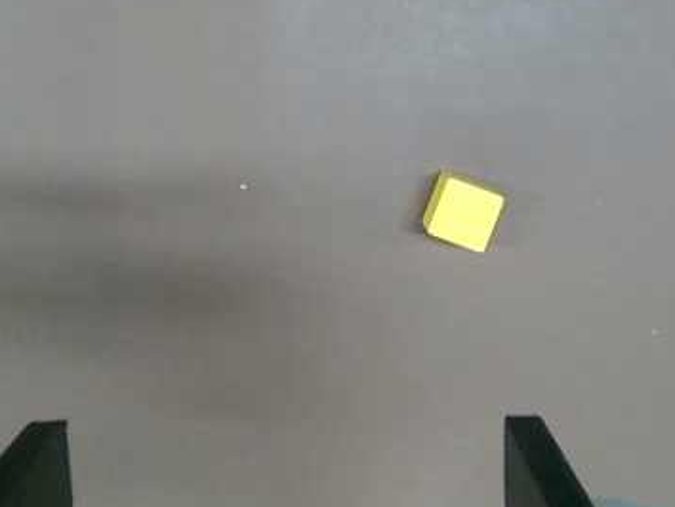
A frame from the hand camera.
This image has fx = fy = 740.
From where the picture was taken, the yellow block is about 603 millimetres away.
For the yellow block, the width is 55 millimetres.
